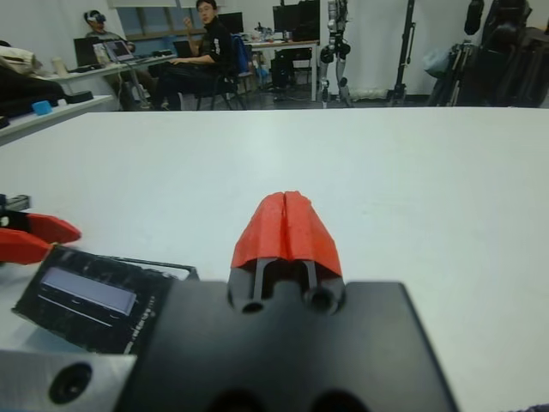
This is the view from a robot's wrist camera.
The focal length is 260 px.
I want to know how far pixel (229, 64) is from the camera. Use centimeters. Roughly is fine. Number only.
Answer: 244
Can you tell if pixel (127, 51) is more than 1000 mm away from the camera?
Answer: yes
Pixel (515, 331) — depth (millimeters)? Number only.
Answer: 149
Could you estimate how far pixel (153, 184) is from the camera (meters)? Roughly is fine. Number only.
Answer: 0.37
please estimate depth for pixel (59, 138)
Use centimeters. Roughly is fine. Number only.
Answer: 61
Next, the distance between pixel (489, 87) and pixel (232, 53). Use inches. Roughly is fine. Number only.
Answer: 83
